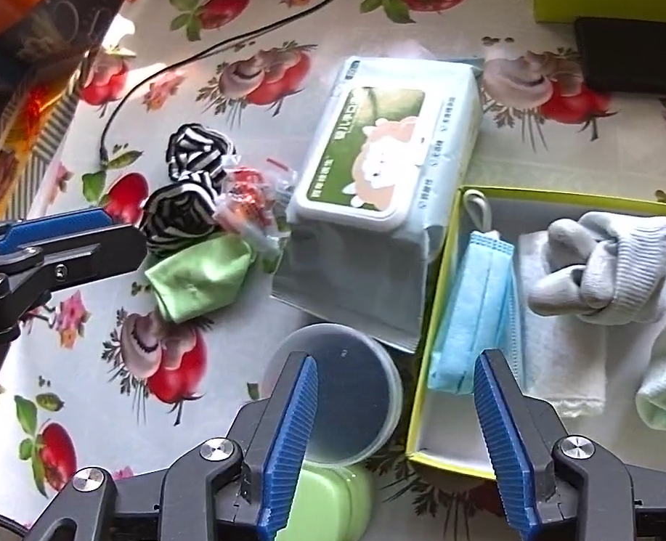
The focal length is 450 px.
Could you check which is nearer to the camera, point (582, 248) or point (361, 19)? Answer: point (582, 248)
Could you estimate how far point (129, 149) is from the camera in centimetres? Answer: 42.0
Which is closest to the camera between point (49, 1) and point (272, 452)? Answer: point (272, 452)
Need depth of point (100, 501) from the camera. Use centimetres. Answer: 6.6
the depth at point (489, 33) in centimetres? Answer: 31.0
